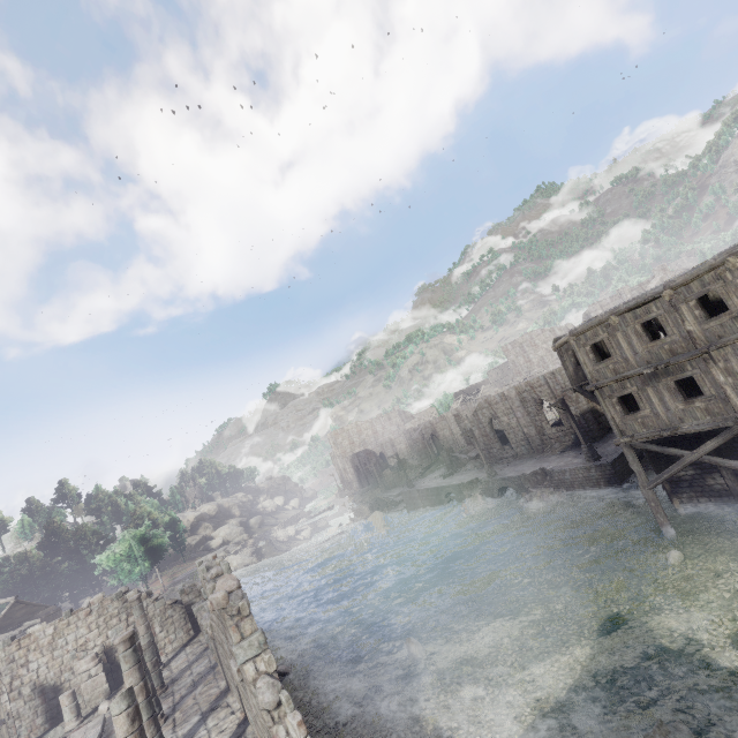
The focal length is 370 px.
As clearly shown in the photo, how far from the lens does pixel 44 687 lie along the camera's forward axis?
61.8 ft

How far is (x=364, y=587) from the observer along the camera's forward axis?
27.9 metres

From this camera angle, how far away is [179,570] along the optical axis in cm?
6788

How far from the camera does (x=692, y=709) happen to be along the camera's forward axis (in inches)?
376

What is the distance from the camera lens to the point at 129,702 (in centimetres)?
870

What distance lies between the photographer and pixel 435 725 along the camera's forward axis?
40.1 feet

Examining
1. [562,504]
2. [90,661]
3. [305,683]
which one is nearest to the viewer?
[305,683]

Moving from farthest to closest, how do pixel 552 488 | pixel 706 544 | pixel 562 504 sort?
pixel 552 488 → pixel 562 504 → pixel 706 544

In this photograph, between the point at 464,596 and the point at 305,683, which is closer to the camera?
the point at 305,683

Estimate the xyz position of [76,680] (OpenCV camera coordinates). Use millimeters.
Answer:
(-15411, 16444, 19453)

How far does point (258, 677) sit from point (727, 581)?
52.3ft

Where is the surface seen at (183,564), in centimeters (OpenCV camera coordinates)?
(-3586, 3787, 7150)

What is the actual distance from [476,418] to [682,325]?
26859 millimetres

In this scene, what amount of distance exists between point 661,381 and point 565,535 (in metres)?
10.8

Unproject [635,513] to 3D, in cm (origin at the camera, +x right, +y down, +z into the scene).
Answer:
(1457, 790, 2014)

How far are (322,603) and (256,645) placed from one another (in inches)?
877

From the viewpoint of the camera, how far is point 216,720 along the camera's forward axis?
485 inches

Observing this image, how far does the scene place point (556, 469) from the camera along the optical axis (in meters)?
27.4

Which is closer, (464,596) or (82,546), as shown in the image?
(464,596)

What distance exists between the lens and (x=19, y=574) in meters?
53.8

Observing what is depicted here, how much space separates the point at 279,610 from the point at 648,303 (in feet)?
108

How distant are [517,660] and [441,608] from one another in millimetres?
6654

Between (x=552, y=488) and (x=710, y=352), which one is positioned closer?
(x=710, y=352)
